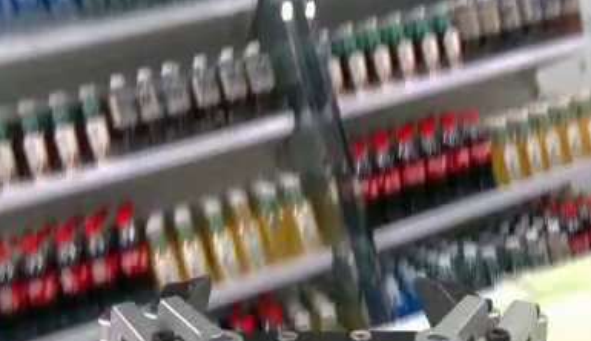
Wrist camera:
Operator: Please report the distance between the lens and point column 85, row 200. Tell me briefly.
Robot: About 1129 millimeters from the camera.
Operator: Is it point column 106, row 160 or point column 370, row 39 that's closer to the camera? Tell me briefly.
Robot: Point column 106, row 160, I think.
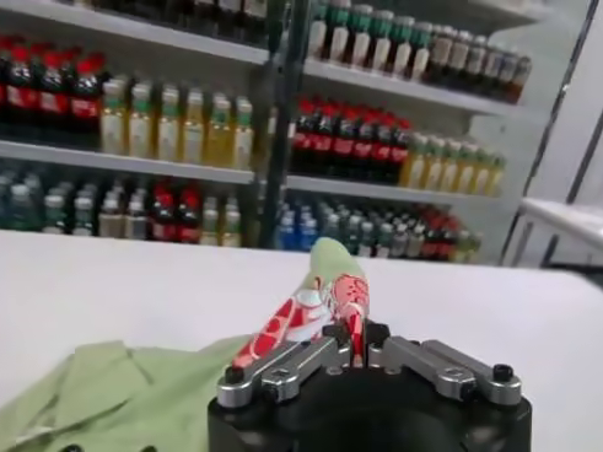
Operator: Please report the distance between the lens and point column 20, row 364. Tell me briefly.
Robot: About 339 millimeters from the camera.
Operator: Is it point column 306, row 69 or point column 47, row 240 that's closer to the camera? Tell me briefly.
Robot: Point column 47, row 240, I think.
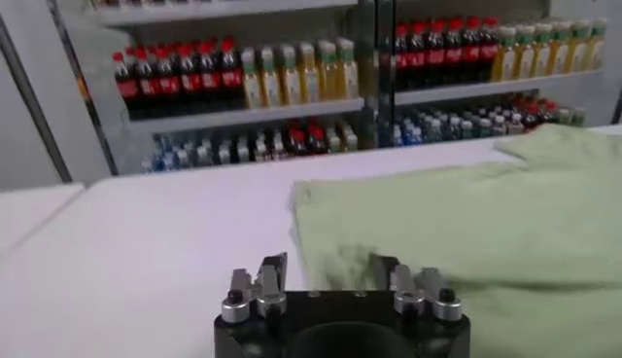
Operator: Please report the distance between the lens and point column 260, row 76. Tell me briefly.
Robot: About 1148 millimeters from the camera.
Operator: Is it point column 594, row 57 or point column 105, row 279 that's closer to the camera? Tell me briefly.
Robot: Point column 105, row 279, I think.
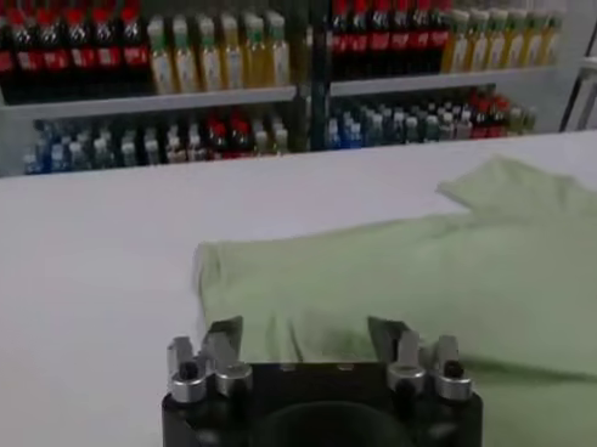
Operator: Please report the distance between the lens and point column 69, row 27. Tell me briefly.
Robot: About 1077 millimeters from the camera.
Operator: Is it point column 488, row 43 or point column 345, row 165 that's closer to the camera? Tell me briefly.
Robot: Point column 345, row 165, I think.
